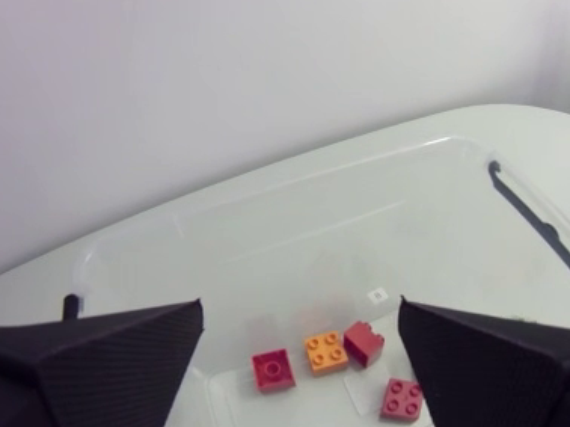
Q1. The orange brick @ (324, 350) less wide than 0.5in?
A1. no

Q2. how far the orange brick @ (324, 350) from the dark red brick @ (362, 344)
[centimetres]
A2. My estimate is 3cm.

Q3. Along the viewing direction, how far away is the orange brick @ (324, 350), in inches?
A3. The depth is 11in.

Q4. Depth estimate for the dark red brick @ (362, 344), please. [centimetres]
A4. It's 27cm away.

